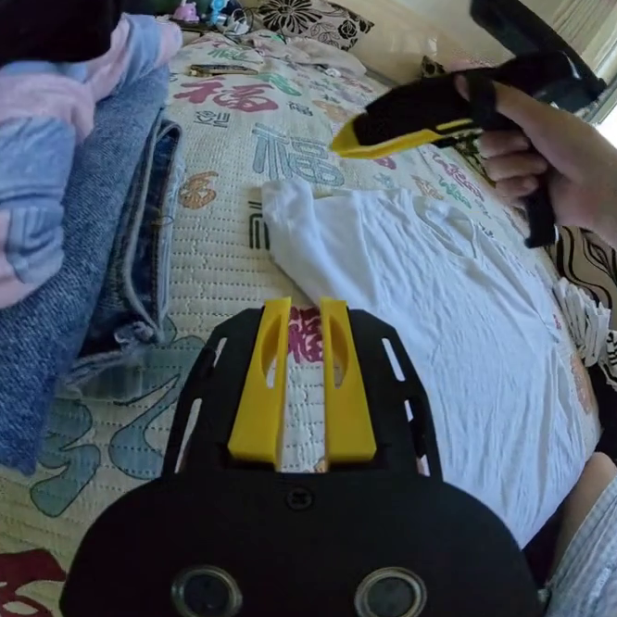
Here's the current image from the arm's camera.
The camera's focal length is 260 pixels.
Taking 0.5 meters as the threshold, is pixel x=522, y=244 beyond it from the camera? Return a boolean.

True

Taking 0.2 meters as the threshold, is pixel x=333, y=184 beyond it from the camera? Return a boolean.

True

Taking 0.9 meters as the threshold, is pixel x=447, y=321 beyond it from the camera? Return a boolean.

False

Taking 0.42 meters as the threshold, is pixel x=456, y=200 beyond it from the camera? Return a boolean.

True

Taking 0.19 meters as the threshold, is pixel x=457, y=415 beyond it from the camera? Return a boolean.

True

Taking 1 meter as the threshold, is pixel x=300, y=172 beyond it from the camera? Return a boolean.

False

